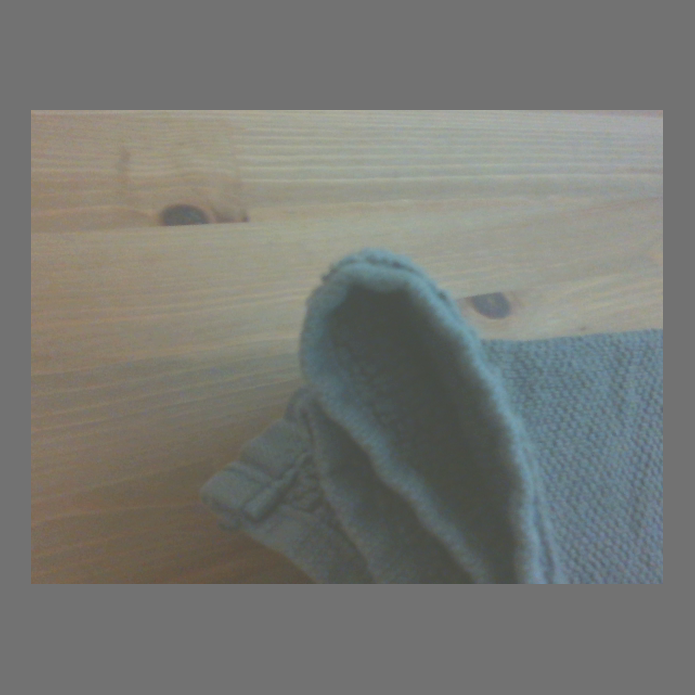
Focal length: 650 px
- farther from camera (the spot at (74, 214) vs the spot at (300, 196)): the spot at (300, 196)
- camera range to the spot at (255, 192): 28.3 cm
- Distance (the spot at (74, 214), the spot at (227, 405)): 9.0 cm
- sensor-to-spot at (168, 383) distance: 24.4 cm
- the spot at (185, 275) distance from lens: 25.8 cm
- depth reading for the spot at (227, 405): 25.3 cm
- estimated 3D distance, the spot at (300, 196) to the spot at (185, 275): 6.8 cm
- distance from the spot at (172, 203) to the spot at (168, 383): 7.4 cm
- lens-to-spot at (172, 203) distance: 26.3 cm
